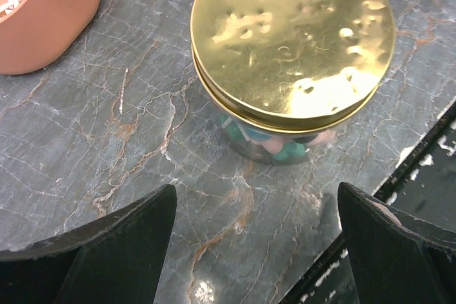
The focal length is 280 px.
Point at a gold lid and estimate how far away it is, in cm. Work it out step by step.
Position in the image: (292, 56)
Edges: (196, 66), (387, 66)
Apparent size = 387 - 196 = 191 px
Real size: about 7.3 cm
Distance from the camera = focal length * real size / apparent size = 280 * 7.3 / 191 = 10.7 cm
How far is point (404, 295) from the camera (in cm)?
8.2
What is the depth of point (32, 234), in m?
0.16
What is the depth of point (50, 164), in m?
0.17
